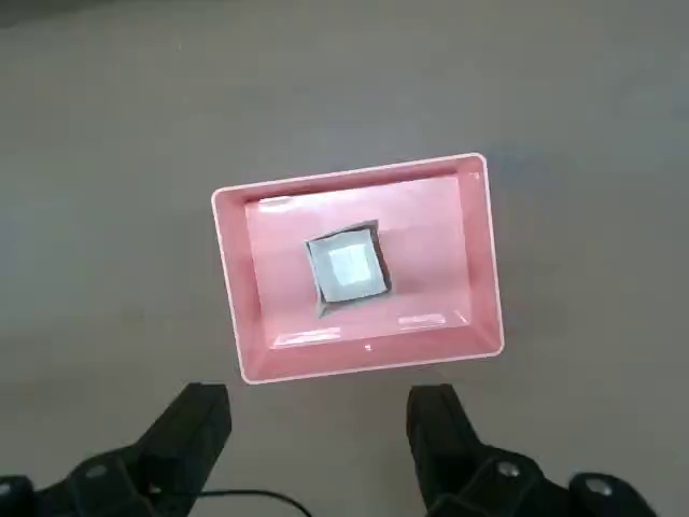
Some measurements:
i need the depth for the surface at (473, 305)
No need to be exact. Write numbers in words. fifty-eight centimetres
Kindly provide the distance between the surface at (122, 418) and the tray @ (431, 260). No need to be exact. Write numbers in words. fifty-two centimetres
Is the gap between the camera and the tray @ (431, 260) smaller than 100 centimetres? yep
What's the camera's distance to the surface at (44, 56)? No need to be exact. Write numbers in words. fifty-seven centimetres
From the camera's point of view, is the surface at (241, 167) more than 96 centimetres away? nope
I need the actual distance from the surface at (263, 70) to the surface at (44, 56), not the on-screen one. No need to be exact. Write numbers in words. thirty centimetres
